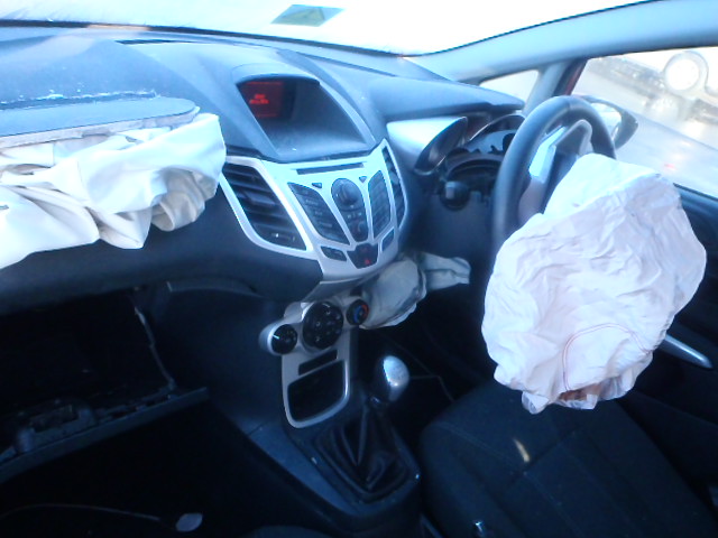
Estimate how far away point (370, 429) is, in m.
0.762
